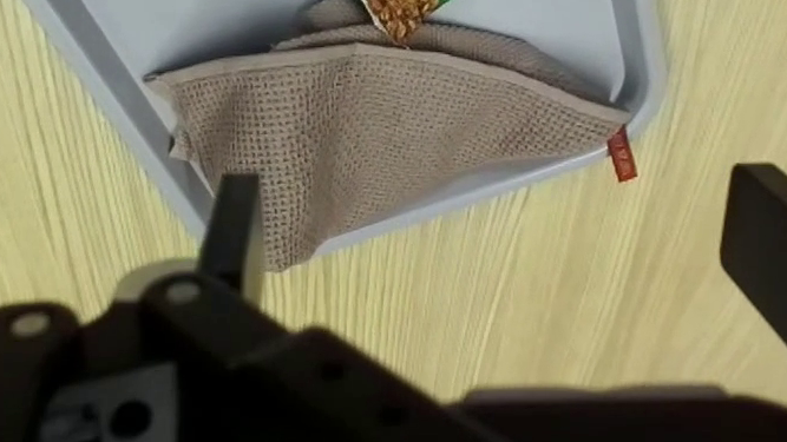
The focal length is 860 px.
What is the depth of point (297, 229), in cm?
47.9
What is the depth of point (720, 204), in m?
0.608
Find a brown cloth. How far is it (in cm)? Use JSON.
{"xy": [353, 117], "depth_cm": 48.1}
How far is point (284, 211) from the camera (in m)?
0.470
